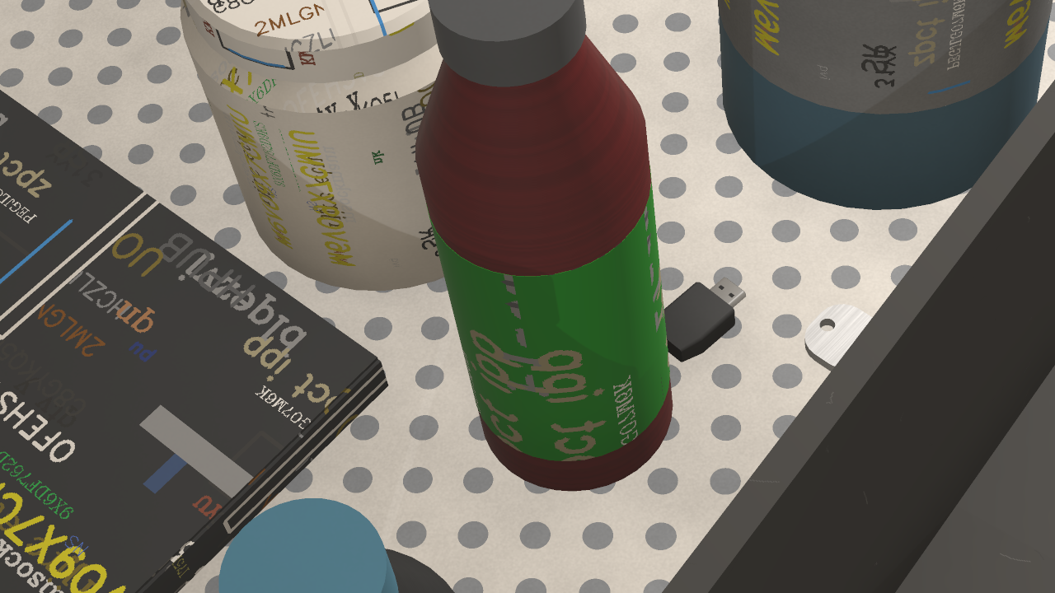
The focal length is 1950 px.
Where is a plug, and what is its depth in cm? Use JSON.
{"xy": [700, 318], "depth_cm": 50.6}
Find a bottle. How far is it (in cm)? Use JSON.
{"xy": [546, 240], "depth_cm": 40.5}
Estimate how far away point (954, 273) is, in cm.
37.3
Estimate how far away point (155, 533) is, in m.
0.481
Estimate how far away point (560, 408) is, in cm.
45.7
